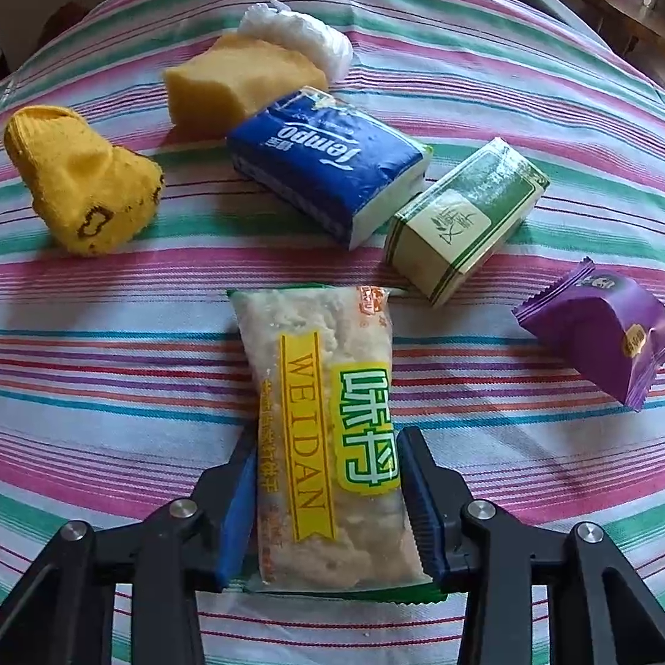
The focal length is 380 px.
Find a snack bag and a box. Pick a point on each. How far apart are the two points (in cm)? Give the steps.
Snack bag: at (334, 528), depth ≈ 9.5 cm
Box: at (449, 230), depth ≈ 12.1 cm
Offset in the image plane ≈ 9.8 cm
Depth offset = 12.1 − 9.5 = 2.6 cm
Distance = √(offset in the image plane² + depth offset²) = √(9.8² + 2.6²) = 10.1 cm
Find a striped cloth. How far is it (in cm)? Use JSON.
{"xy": [79, 387], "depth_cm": 13.2}
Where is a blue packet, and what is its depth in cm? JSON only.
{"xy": [344, 166], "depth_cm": 13.4}
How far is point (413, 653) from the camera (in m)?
0.10
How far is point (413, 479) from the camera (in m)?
0.09
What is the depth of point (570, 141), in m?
0.18
